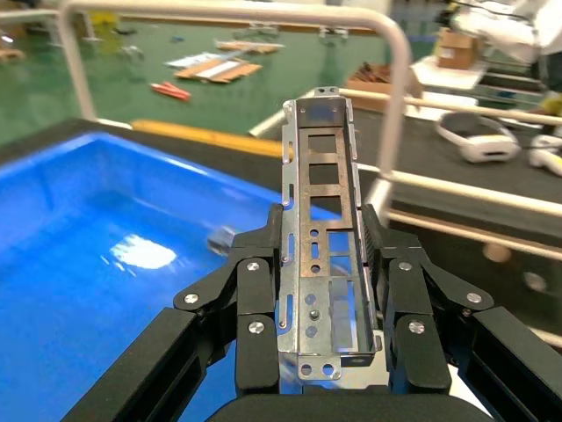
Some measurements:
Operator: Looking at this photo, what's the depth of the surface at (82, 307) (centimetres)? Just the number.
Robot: 32.6
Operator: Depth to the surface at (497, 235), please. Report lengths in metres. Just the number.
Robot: 0.986
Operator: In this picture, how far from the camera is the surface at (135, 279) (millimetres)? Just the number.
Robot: 358
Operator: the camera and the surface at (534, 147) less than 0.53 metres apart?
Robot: no
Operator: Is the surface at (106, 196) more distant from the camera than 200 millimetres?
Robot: yes
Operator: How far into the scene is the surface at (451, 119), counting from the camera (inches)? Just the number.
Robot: 57.3
